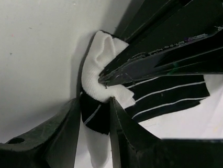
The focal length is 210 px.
Measured against the claw, the socks near (165, 94) lies right.
The along-axis distance from the fingertips to the socks near (165, 94) works out to 3.2 cm.
